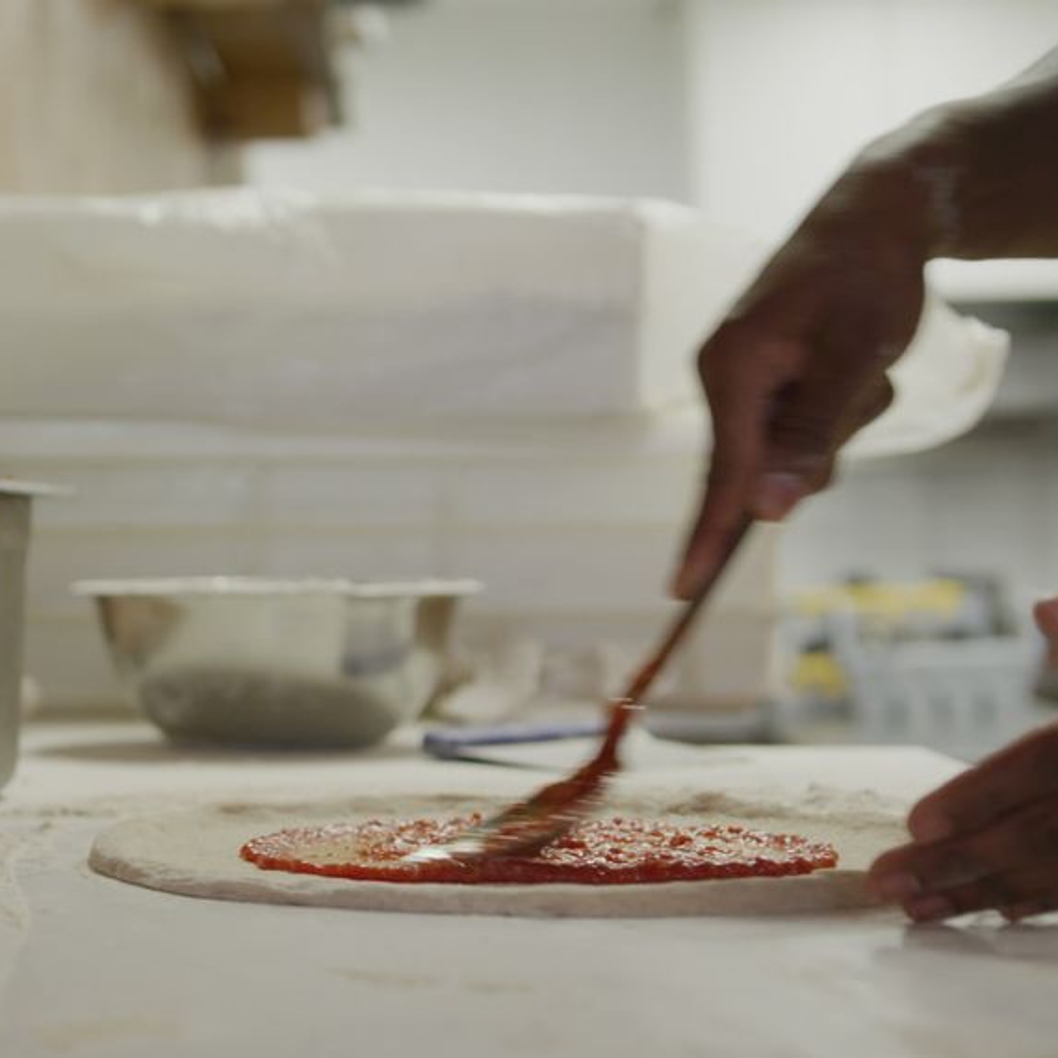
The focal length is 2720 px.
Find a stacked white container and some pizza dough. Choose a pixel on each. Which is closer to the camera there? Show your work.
Stacked white container: at (357, 407), depth ≈ 157.6 cm
Pizza dough: at (232, 878), depth ≈ 100.5 cm
Compare the depths: 100.5 < 157.6
Closer: pizza dough
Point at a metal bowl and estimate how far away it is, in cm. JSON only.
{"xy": [279, 654], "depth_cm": 137.6}
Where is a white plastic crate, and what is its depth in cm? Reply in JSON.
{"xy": [938, 687], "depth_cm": 369.3}
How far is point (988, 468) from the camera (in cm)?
451.7
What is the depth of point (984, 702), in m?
3.715
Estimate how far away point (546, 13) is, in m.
4.348
